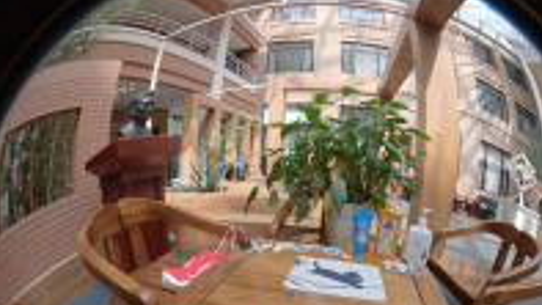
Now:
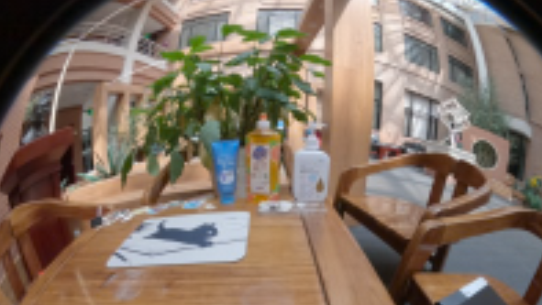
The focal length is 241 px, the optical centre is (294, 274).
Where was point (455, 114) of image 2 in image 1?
[523, 170]
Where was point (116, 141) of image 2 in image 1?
[206, 155]
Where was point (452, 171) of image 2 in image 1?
[514, 240]
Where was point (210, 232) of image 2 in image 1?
[357, 278]
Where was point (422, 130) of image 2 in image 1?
[495, 183]
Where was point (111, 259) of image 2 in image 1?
[286, 282]
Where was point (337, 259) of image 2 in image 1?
out of view
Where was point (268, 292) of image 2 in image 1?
out of view
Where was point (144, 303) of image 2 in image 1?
out of view
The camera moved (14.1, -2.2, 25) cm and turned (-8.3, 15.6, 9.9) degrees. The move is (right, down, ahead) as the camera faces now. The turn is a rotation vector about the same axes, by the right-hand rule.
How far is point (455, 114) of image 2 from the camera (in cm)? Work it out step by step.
In image 1: (523, 170)
Lens distortion: too large to triangulate
Depth by eye ≈ 382.4 cm
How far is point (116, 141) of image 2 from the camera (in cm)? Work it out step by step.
In image 1: (206, 155)
Lens distortion: too large to triangulate
Depth by eye ≈ 382.7 cm
